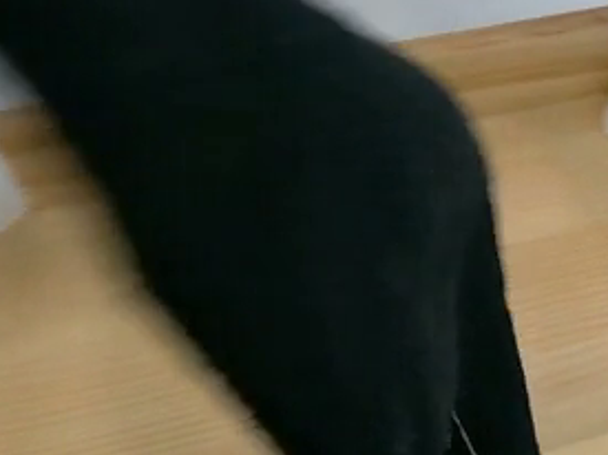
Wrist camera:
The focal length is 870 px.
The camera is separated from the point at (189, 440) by 33.2 centimetres.
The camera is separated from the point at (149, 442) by 33.2 centimetres.
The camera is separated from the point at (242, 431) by 33.4 centimetres.
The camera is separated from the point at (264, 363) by 10.7 centimetres.
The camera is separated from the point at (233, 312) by 10.9 centimetres.
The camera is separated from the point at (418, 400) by 10.9 centimetres.
